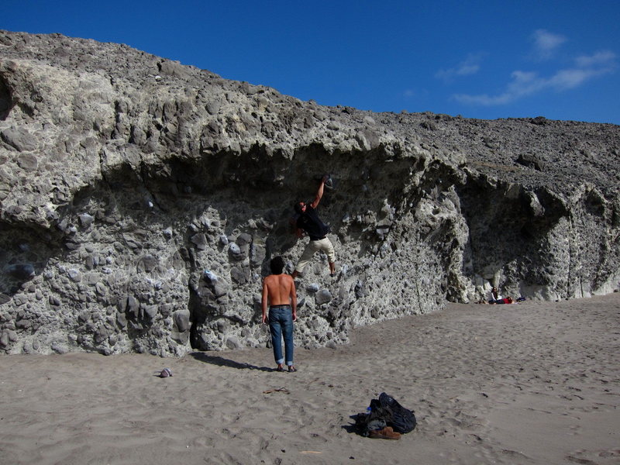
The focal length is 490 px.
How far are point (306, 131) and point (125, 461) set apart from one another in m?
5.07

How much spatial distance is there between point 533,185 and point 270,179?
932cm

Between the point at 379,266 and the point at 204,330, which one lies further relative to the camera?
the point at 379,266

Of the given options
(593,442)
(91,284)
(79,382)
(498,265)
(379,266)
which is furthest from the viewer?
(498,265)

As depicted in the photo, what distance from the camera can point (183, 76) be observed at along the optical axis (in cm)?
759

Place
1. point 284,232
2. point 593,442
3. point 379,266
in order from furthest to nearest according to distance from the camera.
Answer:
1. point 379,266
2. point 284,232
3. point 593,442

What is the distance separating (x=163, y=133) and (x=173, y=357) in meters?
2.96

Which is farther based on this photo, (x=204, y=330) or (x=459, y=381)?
(x=204, y=330)

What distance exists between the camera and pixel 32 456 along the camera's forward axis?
322 centimetres

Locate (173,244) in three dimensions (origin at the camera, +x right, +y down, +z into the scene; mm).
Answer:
(-1872, 165, 6734)

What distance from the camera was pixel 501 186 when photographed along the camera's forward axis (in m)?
12.9

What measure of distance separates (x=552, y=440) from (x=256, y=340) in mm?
4303

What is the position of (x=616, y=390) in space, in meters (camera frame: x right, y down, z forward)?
(3.23, 1.67, 5.15)

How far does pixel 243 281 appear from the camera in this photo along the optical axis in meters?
7.07

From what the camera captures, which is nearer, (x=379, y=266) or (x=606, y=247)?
(x=379, y=266)

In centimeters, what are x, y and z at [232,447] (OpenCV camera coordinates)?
(-56, 157, 358)

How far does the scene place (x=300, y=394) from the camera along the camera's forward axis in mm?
5078

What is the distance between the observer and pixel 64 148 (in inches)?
237

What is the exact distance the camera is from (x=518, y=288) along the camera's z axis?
13.7 meters

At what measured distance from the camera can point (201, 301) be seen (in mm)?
6781

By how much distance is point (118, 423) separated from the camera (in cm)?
391

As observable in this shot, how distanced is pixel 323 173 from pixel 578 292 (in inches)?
422

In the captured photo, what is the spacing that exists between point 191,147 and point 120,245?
159 cm
